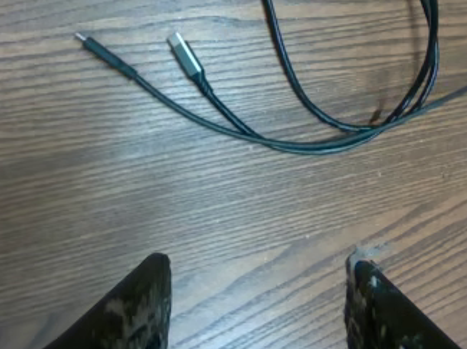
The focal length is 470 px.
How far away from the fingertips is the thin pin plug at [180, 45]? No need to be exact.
22 cm.
